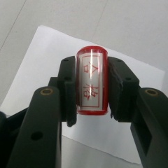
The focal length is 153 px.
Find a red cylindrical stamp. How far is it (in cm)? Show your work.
Position in the image: (92, 84)
Endpoints: (92, 45), (92, 115)
Apparent span = 115 - 45 = 70 px
Real span ~ 4.7 cm
Depth = focal length * real span / apparent span = 153 * 4.7 / 70 = 10.3 cm
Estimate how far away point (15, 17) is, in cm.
17.7
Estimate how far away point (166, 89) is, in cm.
16.8
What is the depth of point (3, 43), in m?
0.17
